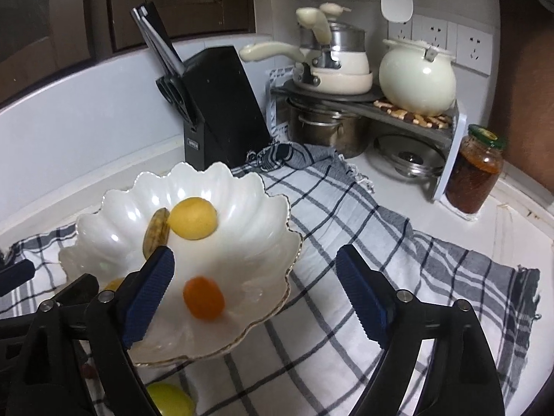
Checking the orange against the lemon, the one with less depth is the orange.
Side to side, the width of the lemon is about 6.4cm.
